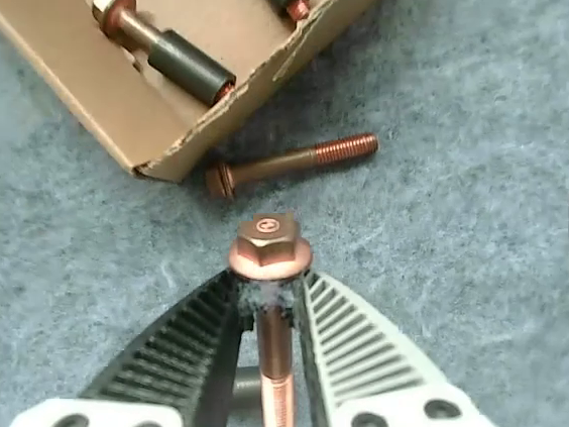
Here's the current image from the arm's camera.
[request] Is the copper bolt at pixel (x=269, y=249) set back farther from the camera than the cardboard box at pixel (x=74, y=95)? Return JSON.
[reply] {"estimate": false}
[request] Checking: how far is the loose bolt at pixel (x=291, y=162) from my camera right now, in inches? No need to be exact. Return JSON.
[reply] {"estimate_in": 8}
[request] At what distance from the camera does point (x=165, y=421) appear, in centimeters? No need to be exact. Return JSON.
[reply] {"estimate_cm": 7}
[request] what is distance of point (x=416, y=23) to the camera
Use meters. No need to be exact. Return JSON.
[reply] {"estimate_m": 0.20}
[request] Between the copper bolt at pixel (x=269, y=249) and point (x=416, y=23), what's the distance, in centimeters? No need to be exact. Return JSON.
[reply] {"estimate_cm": 14}
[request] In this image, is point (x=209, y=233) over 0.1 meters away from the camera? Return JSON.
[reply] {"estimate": true}
